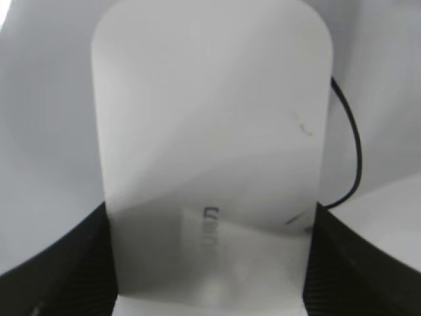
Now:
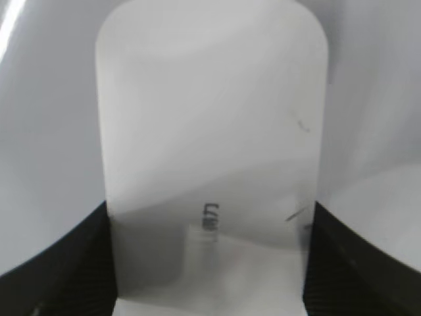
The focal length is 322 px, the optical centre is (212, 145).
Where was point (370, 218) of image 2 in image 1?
out of view
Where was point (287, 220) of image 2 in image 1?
moved
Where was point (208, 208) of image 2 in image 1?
moved
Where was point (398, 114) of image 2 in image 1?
out of view
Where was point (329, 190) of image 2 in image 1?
out of view
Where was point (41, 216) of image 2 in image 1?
hidden
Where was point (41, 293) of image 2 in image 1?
on the gripper
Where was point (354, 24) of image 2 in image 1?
out of view
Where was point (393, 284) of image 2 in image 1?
on the gripper
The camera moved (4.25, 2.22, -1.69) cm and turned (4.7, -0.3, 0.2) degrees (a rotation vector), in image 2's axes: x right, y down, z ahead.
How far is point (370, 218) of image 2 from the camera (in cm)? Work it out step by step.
Same point in image 1: out of view, so can't triangulate
Depth by eye ~ 13.9 cm
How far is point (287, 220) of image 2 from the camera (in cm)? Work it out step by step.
Same point in image 1: it moved, so can't triangulate
Depth by eye ~ 9.4 cm
